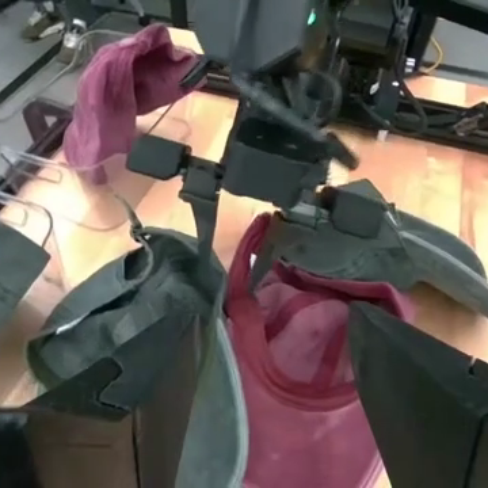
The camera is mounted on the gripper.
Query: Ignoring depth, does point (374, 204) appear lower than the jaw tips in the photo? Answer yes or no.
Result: no
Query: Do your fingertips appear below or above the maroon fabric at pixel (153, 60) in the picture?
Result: below
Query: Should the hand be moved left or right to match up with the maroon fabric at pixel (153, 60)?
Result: left
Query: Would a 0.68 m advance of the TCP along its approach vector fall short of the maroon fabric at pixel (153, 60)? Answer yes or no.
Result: no
